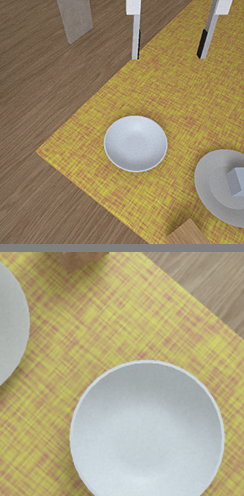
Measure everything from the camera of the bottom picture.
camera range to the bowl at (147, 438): 426 mm
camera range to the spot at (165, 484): 410 mm
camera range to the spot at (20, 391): 431 mm
